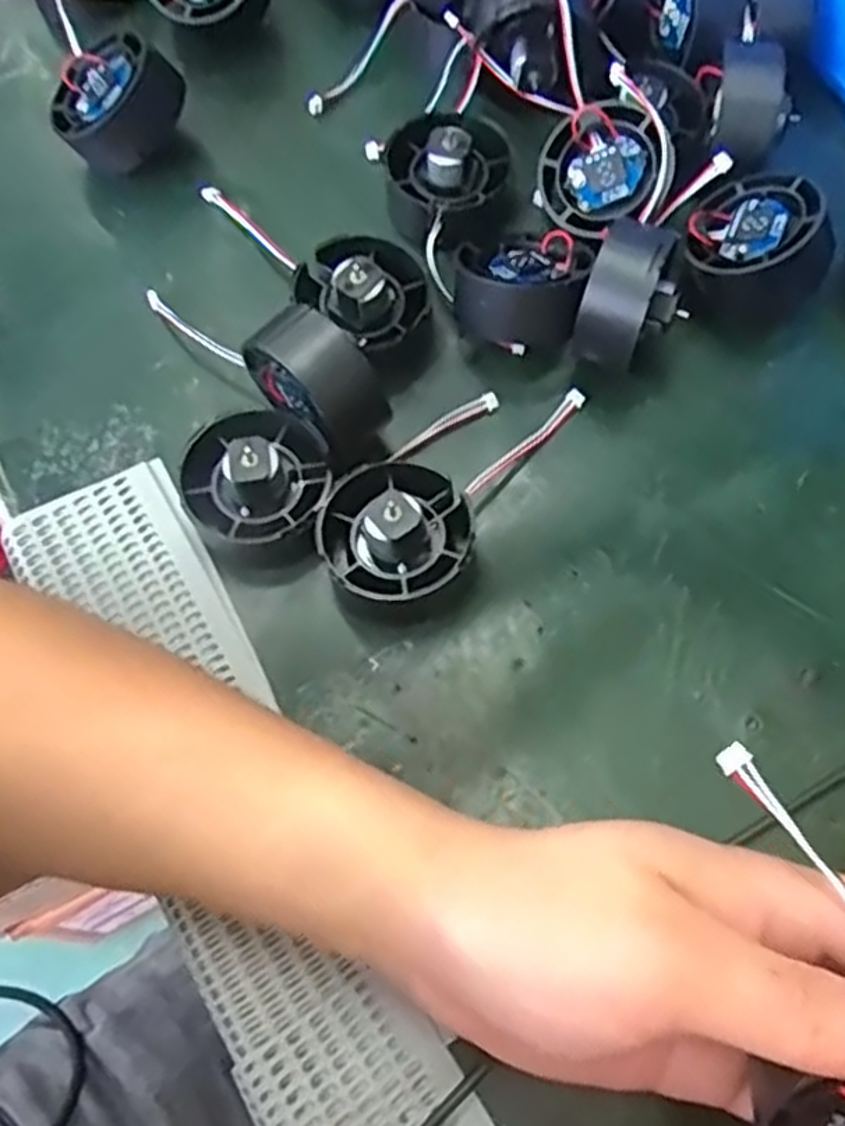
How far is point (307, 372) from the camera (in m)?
0.319
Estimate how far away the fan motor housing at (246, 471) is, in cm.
32.7
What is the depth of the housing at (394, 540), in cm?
31.9
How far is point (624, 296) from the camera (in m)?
0.330
